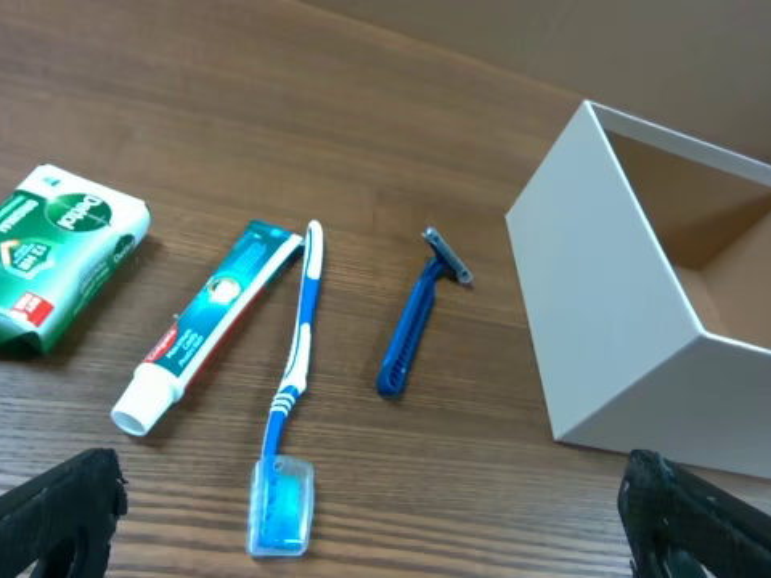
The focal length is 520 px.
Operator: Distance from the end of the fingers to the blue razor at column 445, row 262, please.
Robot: Approx. 24.4 centimetres
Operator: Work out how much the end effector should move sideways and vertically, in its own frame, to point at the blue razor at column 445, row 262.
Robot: Right by 4.5 centimetres / down by 5.7 centimetres
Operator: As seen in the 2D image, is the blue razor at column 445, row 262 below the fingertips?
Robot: No
